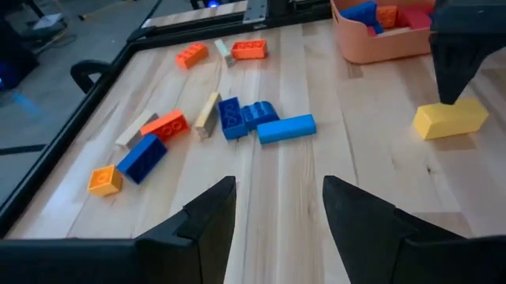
<question>After swapping the positions of the orange block at 169,125 and the long yellow block at 441,121 in an editor, which side of the long yellow block at 441,121 is the orange block at 169,125 on, left or right?
(1) right (2) left</question>
<answer>1</answer>
<question>If the gripper visits the long yellow block at 441,121 and then comes home, is the homeward part of the trip rightward as seen from the wrist camera?
(1) yes (2) no</question>
<answer>2</answer>
<question>If the camera turned away from the orange block at 169,125 by mistake, from which edge of the view would the orange block at 169,125 leave, left or right?
(1) left (2) right</question>
<answer>1</answer>
